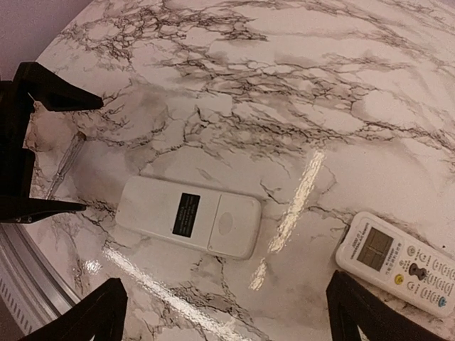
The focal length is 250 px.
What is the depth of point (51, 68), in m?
0.400
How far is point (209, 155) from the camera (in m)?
0.242
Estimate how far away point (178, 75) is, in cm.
29.4
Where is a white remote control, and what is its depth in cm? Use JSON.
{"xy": [375, 251], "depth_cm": 15.7}
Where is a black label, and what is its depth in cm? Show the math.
Location: (185, 218)
Edge pixels: (181, 235), (191, 195)
Apparent size = √((191 - 181)² + (235 - 195)²) = 41 px
Actual size ≈ 3.5 cm
Depth = focal length · actual size / apparent size = 250 · 3.5 / 41 = 21.3 cm
